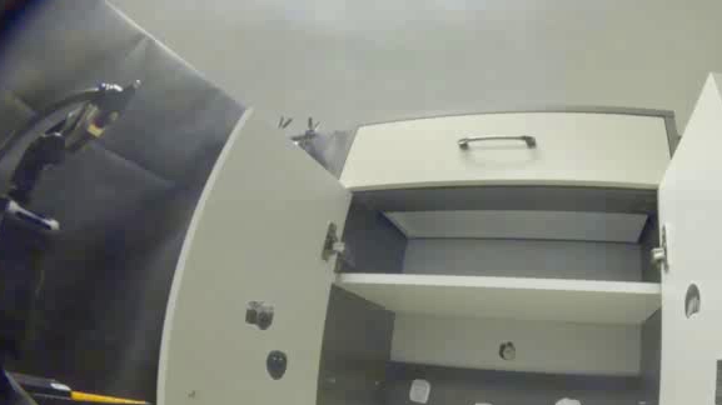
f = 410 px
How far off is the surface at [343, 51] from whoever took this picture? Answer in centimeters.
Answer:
209.1 centimeters
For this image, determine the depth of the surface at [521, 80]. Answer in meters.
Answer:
2.011 meters
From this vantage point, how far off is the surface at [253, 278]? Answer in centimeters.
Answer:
43.4 centimeters
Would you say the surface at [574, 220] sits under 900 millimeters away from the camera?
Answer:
Yes
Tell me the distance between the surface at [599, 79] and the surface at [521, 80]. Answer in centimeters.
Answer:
42.3 centimeters
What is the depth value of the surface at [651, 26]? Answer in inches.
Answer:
55.5 inches
